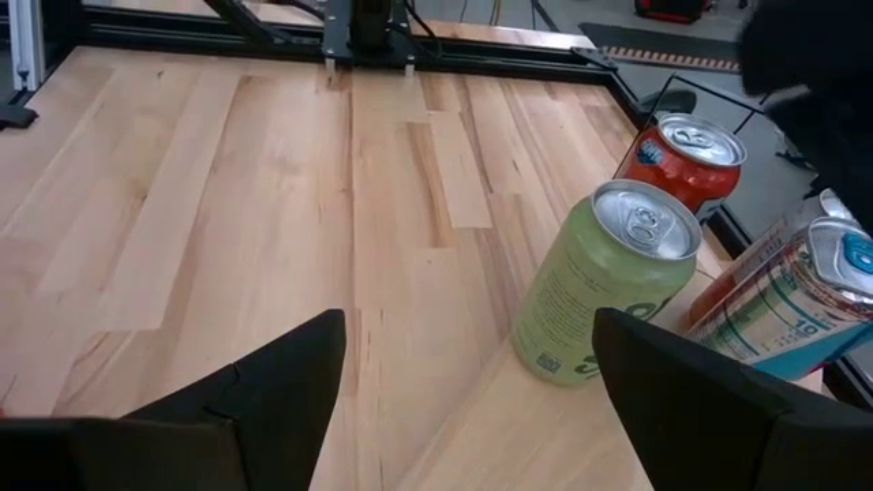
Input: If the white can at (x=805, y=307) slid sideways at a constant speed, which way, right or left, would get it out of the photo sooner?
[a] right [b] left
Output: a
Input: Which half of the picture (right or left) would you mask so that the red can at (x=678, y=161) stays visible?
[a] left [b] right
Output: a
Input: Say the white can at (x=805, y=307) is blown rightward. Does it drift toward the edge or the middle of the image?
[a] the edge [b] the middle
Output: a
